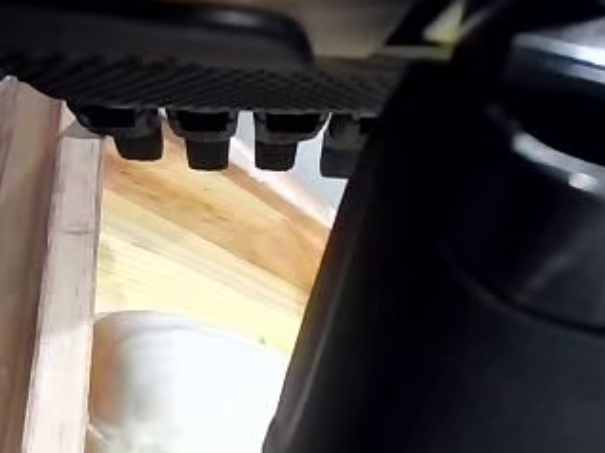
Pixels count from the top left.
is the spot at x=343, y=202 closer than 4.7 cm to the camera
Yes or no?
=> No
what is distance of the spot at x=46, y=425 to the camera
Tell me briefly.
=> 13.8 cm, roughly.
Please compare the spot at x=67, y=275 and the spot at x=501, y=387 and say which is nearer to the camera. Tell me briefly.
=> The spot at x=501, y=387 is nearer.
